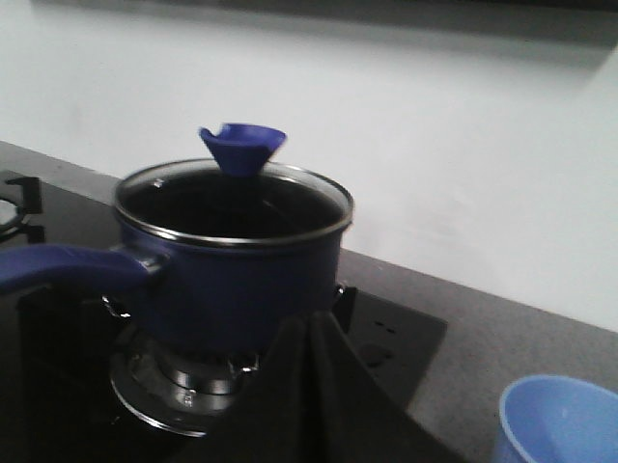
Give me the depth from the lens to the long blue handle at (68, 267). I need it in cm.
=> 22.3
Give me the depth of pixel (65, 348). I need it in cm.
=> 39.7
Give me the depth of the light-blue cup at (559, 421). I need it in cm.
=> 26.2
